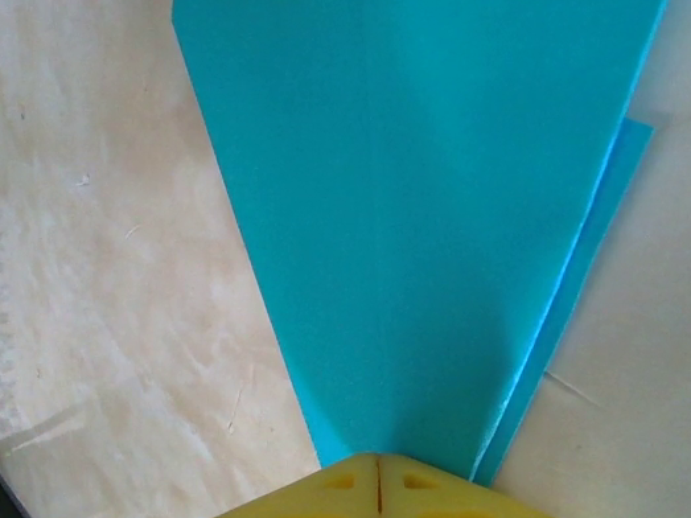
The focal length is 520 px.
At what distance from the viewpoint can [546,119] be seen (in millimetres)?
67

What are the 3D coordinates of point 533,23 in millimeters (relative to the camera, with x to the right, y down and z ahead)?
(24, -30, 66)

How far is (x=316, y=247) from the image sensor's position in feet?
0.33

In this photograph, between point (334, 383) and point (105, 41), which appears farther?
point (105, 41)

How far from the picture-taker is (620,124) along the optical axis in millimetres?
61

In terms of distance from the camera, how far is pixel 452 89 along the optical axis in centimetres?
7.5

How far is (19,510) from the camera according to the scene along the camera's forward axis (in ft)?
0.93

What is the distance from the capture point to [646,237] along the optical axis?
0.197ft

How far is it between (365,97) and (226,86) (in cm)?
4.0

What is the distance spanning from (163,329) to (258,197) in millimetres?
58

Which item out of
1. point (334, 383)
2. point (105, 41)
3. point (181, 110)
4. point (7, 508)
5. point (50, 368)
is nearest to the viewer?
point (334, 383)

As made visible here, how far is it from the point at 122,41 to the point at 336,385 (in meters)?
0.11

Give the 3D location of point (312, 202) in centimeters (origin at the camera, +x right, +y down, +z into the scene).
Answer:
(-0.6, -1.0, 9.9)

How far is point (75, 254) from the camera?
0.18 meters

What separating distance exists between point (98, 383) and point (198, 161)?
102 millimetres

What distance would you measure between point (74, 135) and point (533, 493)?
0.550 ft

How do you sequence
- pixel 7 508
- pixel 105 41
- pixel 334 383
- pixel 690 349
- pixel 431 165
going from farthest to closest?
pixel 7 508 > pixel 105 41 > pixel 334 383 > pixel 431 165 > pixel 690 349

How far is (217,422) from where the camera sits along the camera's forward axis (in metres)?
0.13

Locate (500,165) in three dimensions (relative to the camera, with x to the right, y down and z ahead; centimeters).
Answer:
(2.1, -1.3, 7.2)

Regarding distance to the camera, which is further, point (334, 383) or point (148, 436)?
point (148, 436)

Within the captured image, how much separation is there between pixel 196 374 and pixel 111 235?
5.5 centimetres

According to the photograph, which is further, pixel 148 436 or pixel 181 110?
pixel 148 436

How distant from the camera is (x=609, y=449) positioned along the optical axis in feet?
0.21
